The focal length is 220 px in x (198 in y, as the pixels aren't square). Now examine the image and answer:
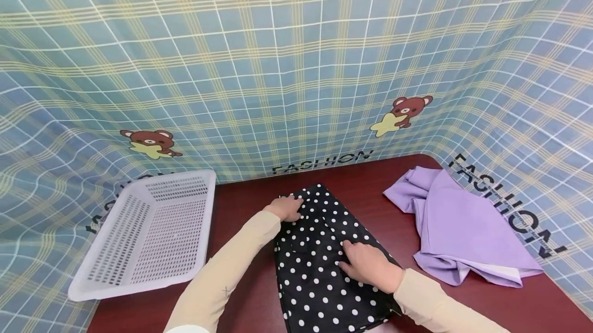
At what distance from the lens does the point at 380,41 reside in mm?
384

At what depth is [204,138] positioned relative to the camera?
0.523 meters

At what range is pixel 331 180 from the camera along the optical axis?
73.8cm

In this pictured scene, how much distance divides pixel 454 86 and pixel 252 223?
0.585 metres

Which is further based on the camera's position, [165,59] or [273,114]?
[273,114]

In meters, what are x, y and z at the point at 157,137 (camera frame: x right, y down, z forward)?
(-0.317, -0.075, 0.502)

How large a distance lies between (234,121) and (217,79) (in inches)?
4.24

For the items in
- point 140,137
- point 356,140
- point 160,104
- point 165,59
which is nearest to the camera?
point 165,59

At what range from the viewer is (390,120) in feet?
1.898

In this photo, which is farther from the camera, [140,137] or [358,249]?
[140,137]

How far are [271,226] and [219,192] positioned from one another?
0.387m

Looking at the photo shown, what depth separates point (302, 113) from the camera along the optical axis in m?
0.495

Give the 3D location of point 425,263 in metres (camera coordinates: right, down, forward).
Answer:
(0.301, 0.251, 0.504)

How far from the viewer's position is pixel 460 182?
2.294 ft

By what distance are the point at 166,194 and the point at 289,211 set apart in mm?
430

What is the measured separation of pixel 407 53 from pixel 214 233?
66.2 cm

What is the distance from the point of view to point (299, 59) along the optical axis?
1.278 feet

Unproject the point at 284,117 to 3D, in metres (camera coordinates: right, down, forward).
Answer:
(-0.024, -0.121, 0.491)

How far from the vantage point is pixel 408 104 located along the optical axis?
0.544 m

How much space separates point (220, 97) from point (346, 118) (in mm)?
290

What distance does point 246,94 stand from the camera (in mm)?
430

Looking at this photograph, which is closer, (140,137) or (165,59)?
(165,59)

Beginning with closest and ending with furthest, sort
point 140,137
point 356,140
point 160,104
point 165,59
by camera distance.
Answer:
point 165,59
point 160,104
point 140,137
point 356,140
